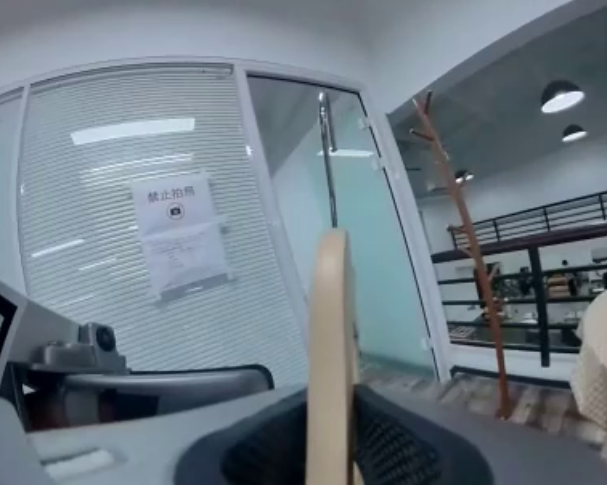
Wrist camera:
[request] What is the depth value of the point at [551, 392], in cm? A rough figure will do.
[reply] 88 cm from the camera.
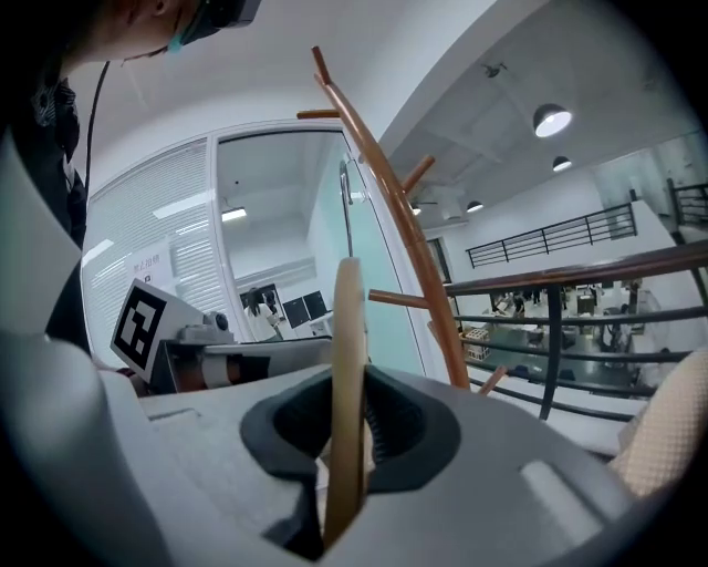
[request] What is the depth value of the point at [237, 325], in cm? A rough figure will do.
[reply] 69 cm from the camera.
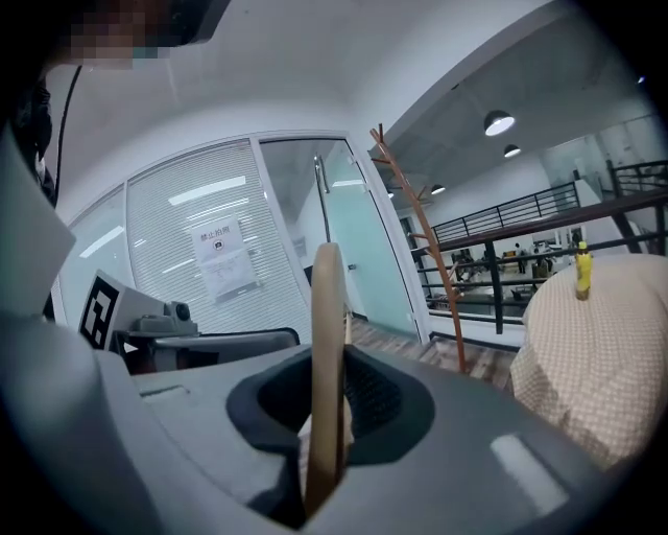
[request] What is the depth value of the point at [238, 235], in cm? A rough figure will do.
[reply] 95 cm from the camera.
